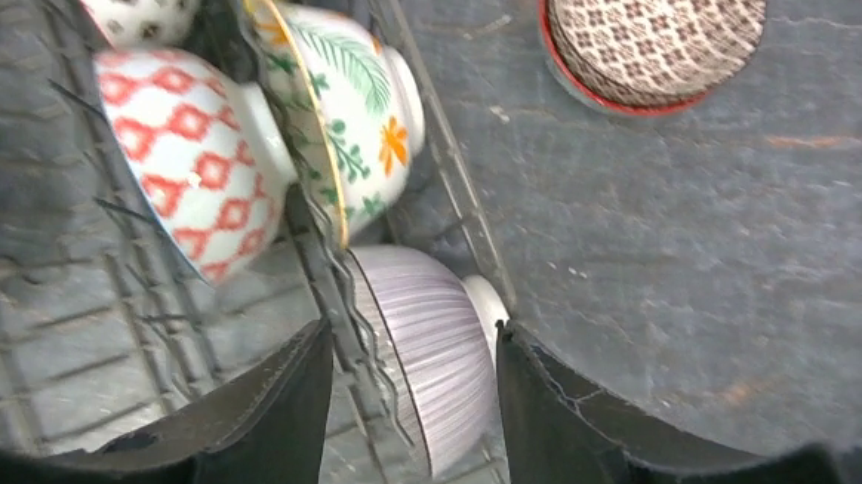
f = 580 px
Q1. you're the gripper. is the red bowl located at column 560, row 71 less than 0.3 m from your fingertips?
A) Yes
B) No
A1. A

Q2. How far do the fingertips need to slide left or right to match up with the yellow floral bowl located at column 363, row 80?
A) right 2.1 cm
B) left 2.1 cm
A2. B

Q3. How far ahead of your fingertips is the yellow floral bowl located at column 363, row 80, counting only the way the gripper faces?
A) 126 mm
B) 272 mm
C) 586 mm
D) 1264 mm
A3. A

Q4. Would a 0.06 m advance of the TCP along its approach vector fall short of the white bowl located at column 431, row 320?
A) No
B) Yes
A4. A

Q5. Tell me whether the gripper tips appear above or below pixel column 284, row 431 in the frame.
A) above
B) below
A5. A

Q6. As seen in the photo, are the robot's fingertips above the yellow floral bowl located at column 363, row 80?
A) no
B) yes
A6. A

